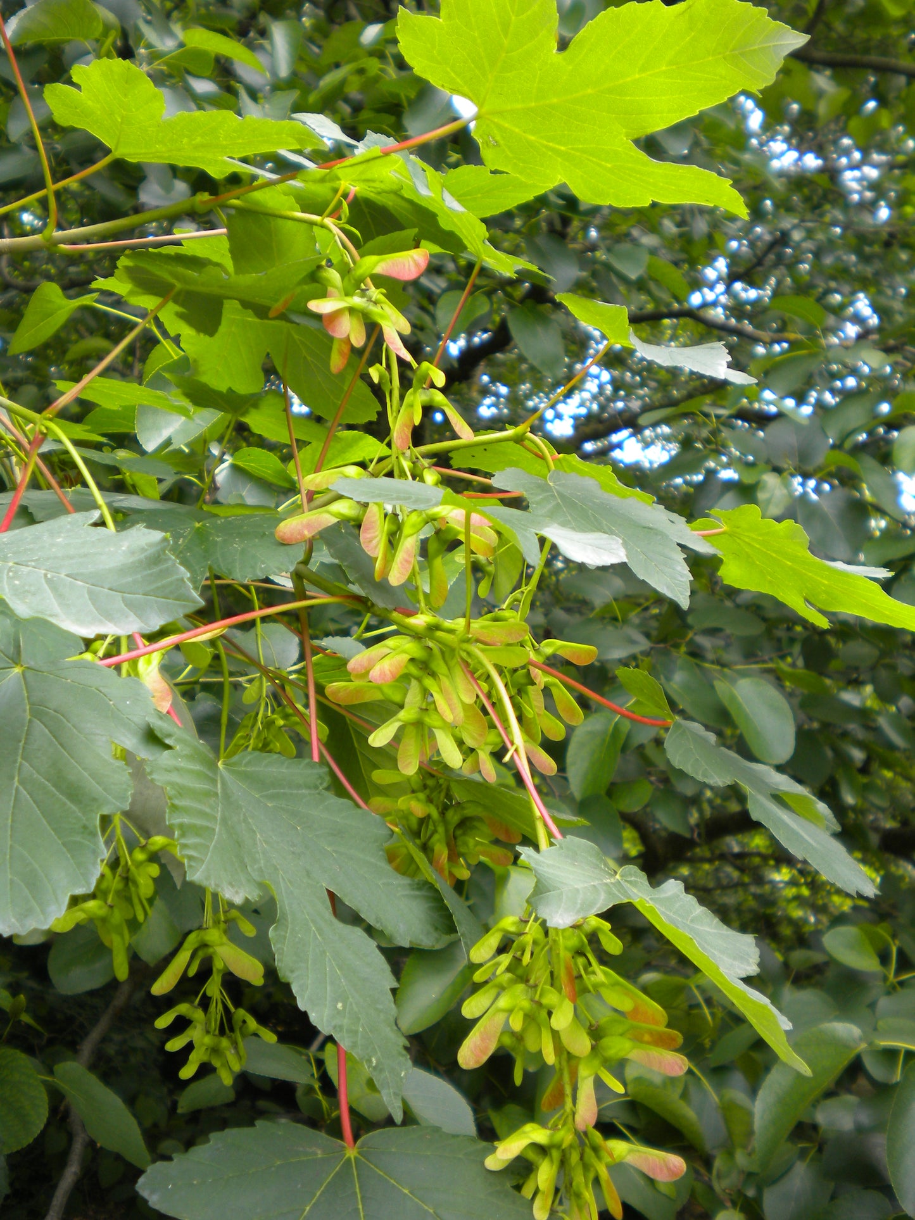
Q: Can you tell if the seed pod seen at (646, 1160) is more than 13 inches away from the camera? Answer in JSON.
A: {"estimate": true}
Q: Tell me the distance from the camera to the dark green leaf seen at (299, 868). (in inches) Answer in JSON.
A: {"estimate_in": 15.9}
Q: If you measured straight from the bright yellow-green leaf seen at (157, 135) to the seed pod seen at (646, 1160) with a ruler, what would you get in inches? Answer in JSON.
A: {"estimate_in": 16.6}
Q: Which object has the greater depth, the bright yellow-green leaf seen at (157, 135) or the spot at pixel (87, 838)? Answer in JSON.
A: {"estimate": "bright yellow-green leaf seen at (157, 135)"}
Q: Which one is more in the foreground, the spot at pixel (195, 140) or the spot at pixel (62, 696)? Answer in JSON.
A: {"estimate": "spot at pixel (62, 696)"}
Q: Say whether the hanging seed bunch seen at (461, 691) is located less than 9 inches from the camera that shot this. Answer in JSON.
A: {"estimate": false}
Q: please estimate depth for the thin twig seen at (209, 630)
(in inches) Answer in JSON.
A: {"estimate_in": 16.6}
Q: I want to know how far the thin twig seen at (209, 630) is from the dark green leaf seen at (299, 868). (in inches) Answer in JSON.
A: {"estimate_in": 3.6}
